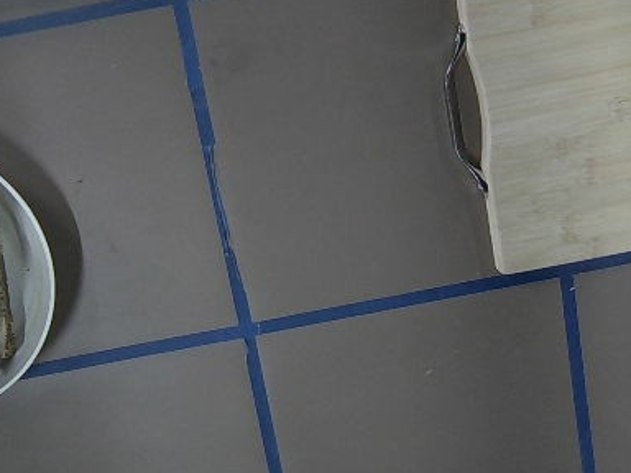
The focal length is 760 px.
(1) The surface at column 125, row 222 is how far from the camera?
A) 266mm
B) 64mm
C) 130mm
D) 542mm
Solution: D)
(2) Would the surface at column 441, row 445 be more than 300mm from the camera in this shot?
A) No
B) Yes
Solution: B)
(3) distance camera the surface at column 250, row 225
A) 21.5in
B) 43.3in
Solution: A)
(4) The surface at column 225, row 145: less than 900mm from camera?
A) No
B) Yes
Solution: B)
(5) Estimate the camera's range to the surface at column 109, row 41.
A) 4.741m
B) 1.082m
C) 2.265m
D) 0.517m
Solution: D)
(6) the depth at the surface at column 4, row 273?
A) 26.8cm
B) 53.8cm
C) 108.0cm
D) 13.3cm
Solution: B)
